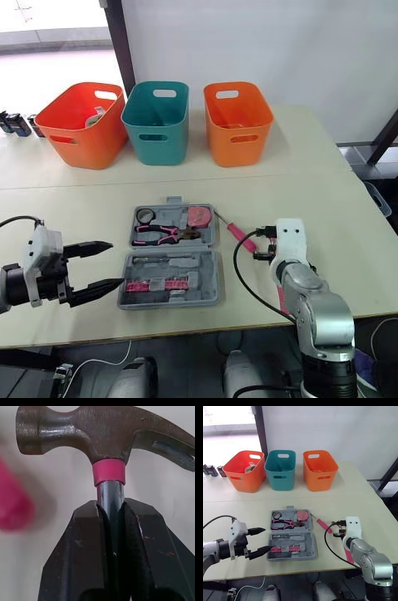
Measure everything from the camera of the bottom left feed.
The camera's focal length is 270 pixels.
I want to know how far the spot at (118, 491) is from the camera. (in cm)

9.5 centimetres

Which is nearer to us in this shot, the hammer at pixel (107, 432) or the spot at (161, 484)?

the hammer at pixel (107, 432)

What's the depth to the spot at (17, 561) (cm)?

11.4 centimetres

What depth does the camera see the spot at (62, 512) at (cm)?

11.9 centimetres

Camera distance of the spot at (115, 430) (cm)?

9.8 centimetres

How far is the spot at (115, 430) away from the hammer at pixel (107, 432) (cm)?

0.3 centimetres

